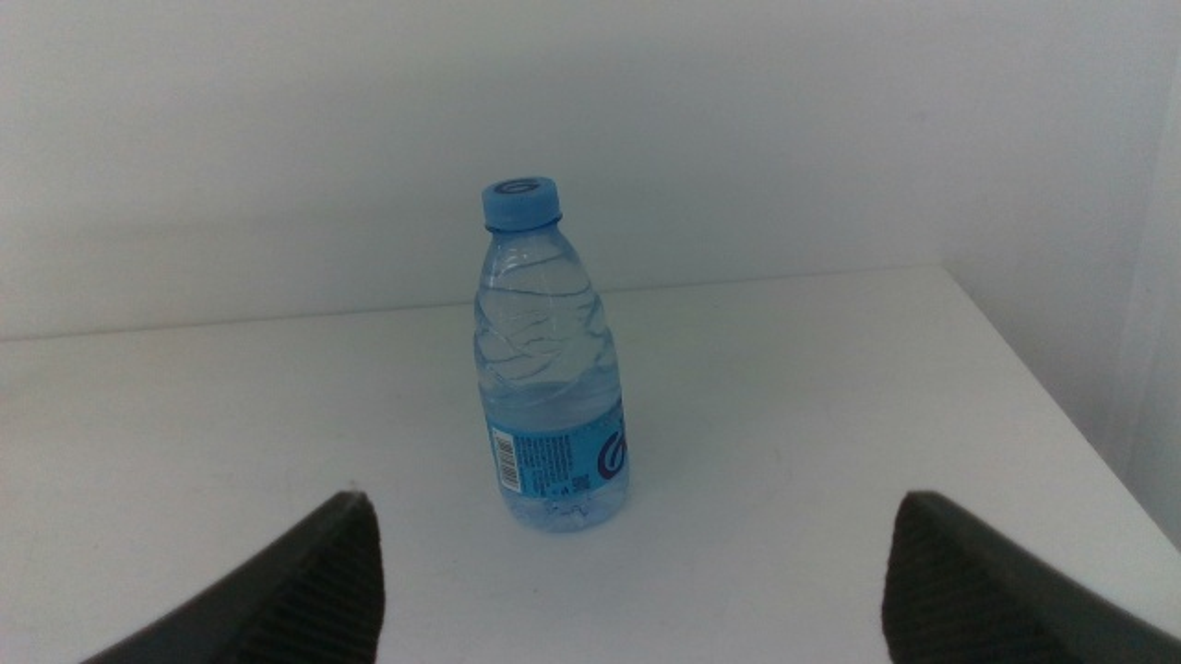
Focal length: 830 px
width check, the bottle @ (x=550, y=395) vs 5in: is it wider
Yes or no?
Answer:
No.
